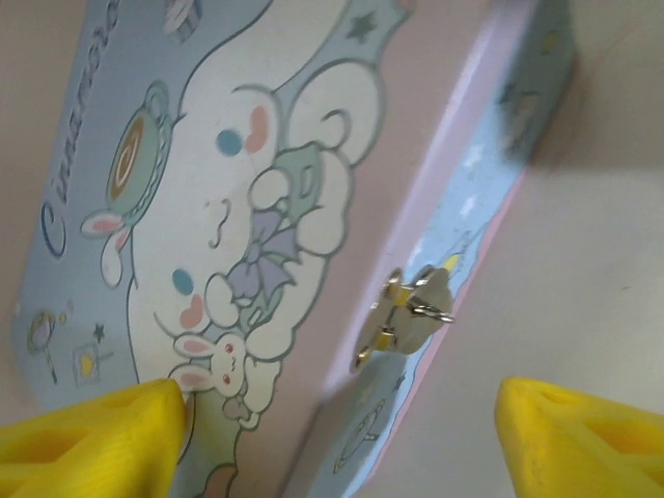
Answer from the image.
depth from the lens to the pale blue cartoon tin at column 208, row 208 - 9.5cm
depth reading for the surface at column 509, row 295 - 12.5cm
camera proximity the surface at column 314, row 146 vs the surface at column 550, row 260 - the surface at column 314, row 146
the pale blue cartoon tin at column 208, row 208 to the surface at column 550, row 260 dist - 9.7cm
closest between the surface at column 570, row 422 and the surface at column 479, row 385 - the surface at column 570, row 422
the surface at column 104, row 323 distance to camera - 11.4cm
